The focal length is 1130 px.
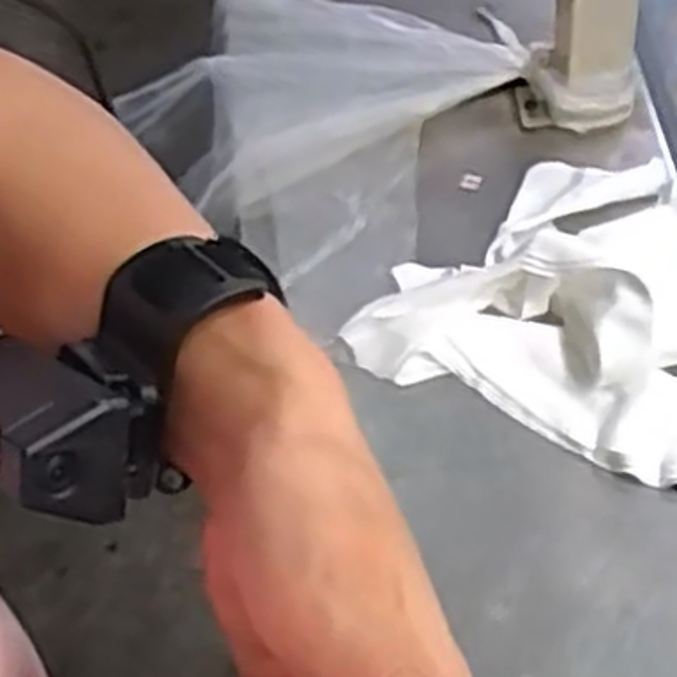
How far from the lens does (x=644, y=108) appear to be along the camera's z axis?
0.74 m

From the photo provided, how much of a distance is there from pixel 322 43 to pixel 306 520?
59.5 centimetres

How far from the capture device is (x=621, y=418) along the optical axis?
0.59m

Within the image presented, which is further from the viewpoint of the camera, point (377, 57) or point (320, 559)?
point (377, 57)

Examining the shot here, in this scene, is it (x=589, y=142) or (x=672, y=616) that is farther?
(x=589, y=142)

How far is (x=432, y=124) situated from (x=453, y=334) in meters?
0.17

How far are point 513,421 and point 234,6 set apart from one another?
15.67 inches

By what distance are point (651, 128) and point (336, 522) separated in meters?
0.56

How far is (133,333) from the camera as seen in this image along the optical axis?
0.32m

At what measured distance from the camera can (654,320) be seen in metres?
0.61

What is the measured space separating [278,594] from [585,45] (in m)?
0.53

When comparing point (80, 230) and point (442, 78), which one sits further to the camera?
point (442, 78)

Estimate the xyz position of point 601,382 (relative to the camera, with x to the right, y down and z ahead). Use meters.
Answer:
(0.142, 0.024, 0.602)

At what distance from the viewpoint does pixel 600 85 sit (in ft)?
2.33

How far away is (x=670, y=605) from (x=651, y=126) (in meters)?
0.34

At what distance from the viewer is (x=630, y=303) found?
1.947ft

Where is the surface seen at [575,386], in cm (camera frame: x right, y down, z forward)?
(13.0, 2.6, 61.3)

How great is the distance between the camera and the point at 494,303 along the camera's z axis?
2.124ft

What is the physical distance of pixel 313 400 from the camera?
0.29 m

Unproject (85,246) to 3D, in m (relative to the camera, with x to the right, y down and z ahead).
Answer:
(-0.073, -0.026, 0.339)

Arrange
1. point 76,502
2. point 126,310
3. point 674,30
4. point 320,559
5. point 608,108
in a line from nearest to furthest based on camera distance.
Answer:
point 320,559 → point 76,502 → point 126,310 → point 608,108 → point 674,30

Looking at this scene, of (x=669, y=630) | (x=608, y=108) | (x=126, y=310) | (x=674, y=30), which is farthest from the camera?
(x=674, y=30)

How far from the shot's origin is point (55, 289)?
34.0 cm
